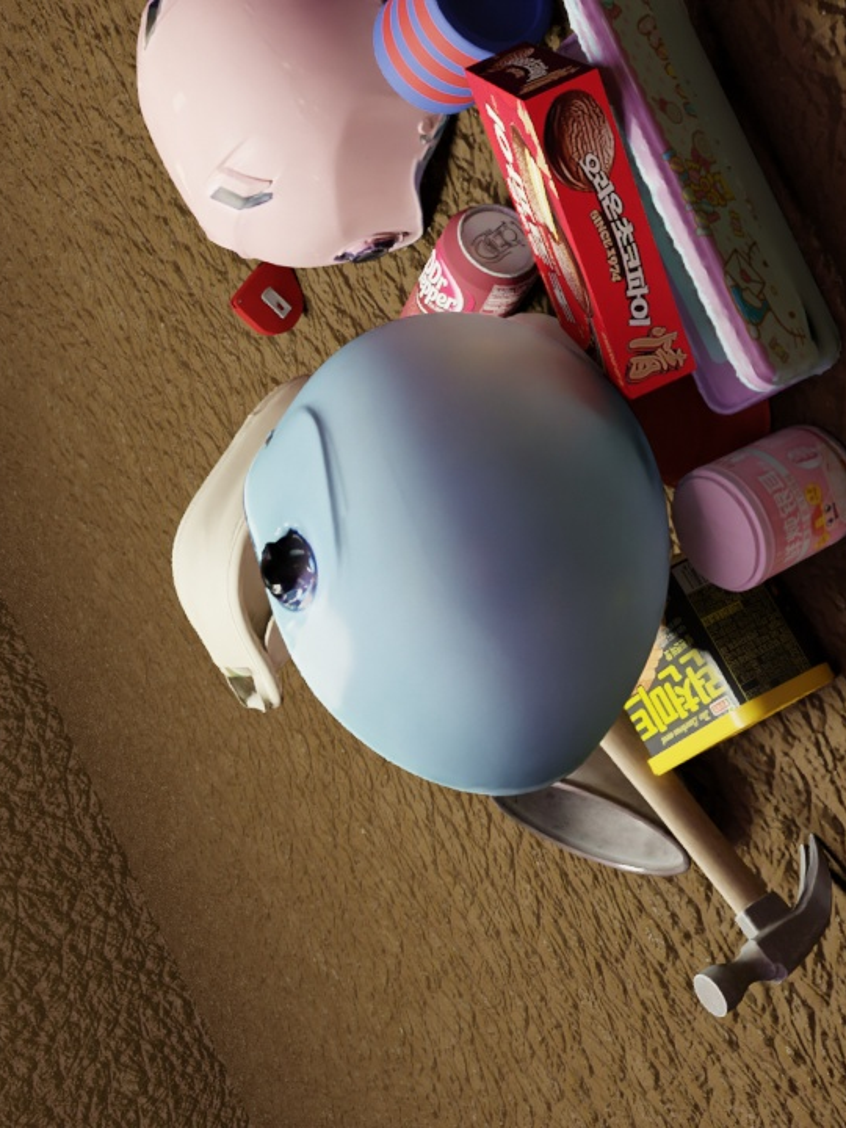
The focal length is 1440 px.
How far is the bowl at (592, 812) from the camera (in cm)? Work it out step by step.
Endpoints: (592, 752), (689, 869)
Physical size ≈ 10.3 cm
Apparent size = √((689 - 592)² + (869 - 752)²) = 152 px
Distance = focal length · physical size / apparent size = 1440 · 10.3 / 152 = 97.6 cm
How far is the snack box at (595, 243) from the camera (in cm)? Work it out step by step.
Endpoints: (522, 47), (647, 394)
Physical size ≈ 18.6 cm
Apparent size = √((647 - 522)² + (394 - 47)²) = 369 px
Distance = focal length · physical size / apparent size = 1440 · 18.6 / 369 = 72.6 cm
